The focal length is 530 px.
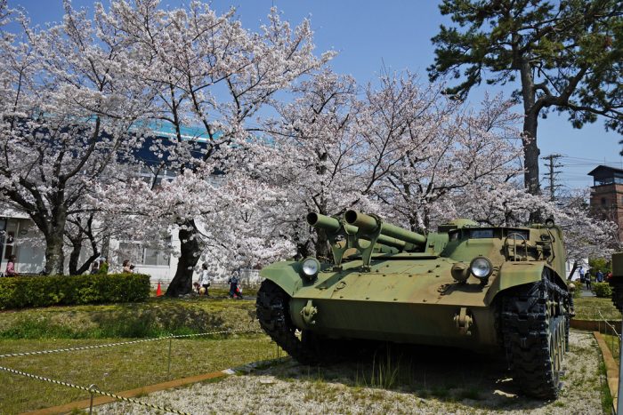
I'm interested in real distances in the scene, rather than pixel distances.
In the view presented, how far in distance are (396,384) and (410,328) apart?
977 mm

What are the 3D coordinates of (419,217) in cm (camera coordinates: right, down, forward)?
(349, 32, 1697)

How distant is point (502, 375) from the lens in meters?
7.24

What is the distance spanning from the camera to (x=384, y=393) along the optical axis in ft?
20.4

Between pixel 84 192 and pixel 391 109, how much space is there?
30.9 ft

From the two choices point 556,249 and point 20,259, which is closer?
point 556,249

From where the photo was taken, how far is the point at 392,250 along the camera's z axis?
9148 mm

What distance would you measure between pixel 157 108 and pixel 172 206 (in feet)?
11.6

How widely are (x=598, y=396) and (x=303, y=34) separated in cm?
1158

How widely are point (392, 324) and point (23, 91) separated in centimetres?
1338

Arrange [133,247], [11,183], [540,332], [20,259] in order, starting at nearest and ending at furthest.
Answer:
[540,332], [11,183], [133,247], [20,259]

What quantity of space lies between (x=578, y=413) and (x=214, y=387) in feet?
13.4

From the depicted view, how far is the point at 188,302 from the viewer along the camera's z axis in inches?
529

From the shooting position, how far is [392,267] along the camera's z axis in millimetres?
7340

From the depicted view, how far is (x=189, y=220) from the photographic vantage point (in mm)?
13383

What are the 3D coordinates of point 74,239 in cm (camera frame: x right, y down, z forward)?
(-824, 111, 1825)

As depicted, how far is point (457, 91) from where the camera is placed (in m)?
20.8

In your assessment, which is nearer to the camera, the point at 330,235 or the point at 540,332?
the point at 540,332

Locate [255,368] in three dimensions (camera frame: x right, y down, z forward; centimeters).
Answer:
(-80, 232, 756)

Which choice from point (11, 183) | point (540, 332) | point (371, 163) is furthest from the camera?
point (371, 163)

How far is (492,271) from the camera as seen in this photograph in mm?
6125

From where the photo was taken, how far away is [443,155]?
1833cm

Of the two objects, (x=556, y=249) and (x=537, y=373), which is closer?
(x=537, y=373)
